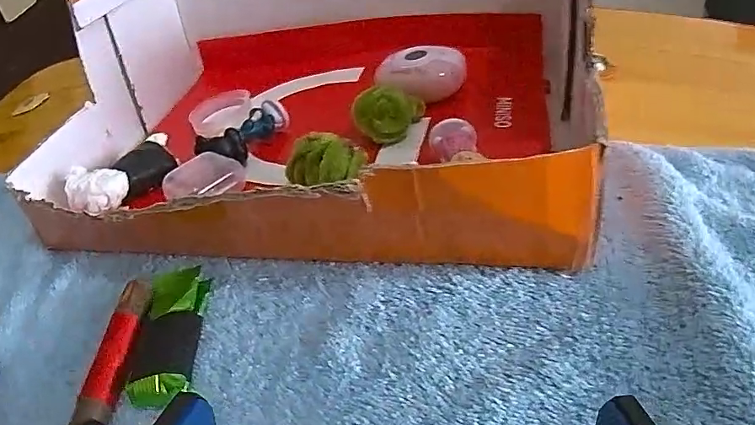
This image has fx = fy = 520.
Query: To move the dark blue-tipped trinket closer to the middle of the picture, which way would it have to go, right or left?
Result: right
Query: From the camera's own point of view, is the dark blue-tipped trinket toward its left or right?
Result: left
